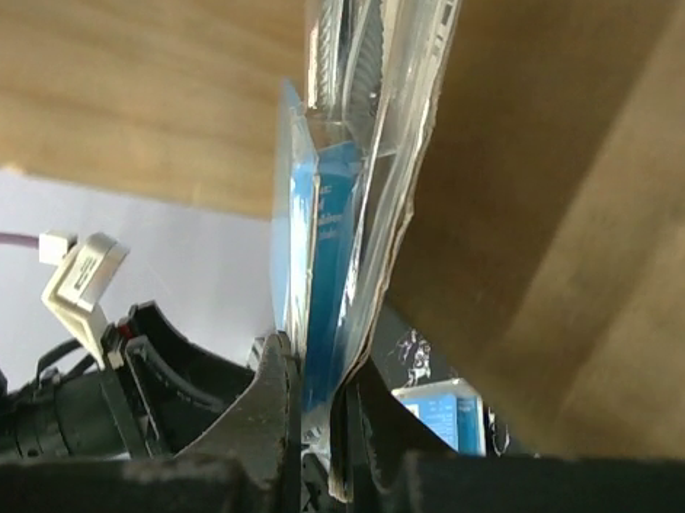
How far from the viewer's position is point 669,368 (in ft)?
0.334

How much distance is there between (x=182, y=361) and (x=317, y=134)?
0.333m

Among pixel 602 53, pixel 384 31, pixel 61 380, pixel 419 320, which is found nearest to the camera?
pixel 384 31

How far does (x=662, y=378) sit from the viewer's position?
10.3 cm

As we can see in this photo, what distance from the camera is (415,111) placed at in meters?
0.102

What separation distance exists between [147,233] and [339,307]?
58.1 centimetres

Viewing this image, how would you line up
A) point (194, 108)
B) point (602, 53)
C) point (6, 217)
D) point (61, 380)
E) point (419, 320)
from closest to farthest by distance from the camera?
point (602, 53), point (419, 320), point (194, 108), point (61, 380), point (6, 217)

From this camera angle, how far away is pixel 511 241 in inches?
5.41

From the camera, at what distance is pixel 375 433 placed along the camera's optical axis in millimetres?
85

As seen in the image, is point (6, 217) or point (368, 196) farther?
point (6, 217)

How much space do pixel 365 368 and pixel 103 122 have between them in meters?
0.116

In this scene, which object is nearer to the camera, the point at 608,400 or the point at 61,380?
the point at 608,400

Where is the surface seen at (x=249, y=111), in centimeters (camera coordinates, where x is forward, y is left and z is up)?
(19.2, 3.1, 4.8)

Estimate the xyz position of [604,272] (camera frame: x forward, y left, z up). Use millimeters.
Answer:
(116, -53, -3)

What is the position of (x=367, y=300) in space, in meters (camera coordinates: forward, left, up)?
(0.111, -0.005, -0.009)

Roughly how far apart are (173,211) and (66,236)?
29.9cm

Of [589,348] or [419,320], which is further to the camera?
[419,320]

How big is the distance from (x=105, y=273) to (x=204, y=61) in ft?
0.616

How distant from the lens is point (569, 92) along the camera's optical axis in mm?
130

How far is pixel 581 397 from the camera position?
0.380 ft

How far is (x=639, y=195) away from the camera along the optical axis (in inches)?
4.41

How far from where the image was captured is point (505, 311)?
0.135m

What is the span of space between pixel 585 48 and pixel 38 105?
14.7cm
